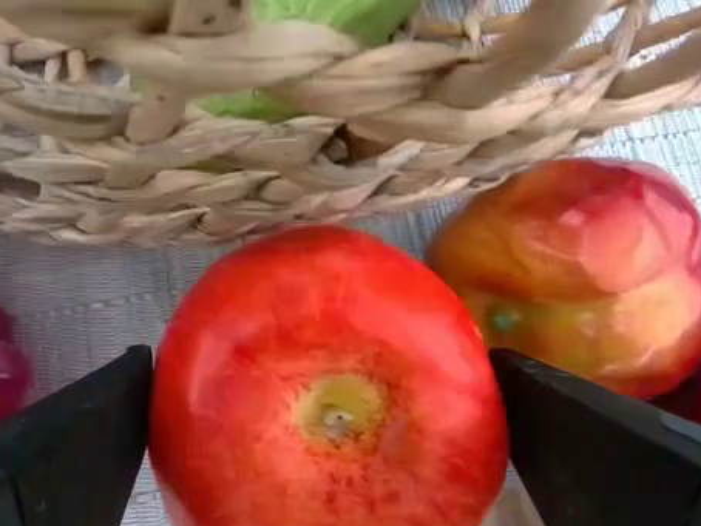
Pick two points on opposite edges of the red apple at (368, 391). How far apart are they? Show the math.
True size ≈ 6.0 cm
Endpoints: (155, 391), (496, 391)
Size in pixels = 496 - 155 = 341 px
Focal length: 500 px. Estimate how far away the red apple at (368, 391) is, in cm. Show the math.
Depth = focal length * true size / size in pixels = 500 * 6.0 / 341 = 8.8 cm
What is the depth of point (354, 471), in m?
0.082
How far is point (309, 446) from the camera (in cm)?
8.3
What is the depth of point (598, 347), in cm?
10.8
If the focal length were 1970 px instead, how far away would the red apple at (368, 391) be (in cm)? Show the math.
Depth = focal length * true size / size in pixels = 1970 * 6.0 / 341 = 34.7 cm
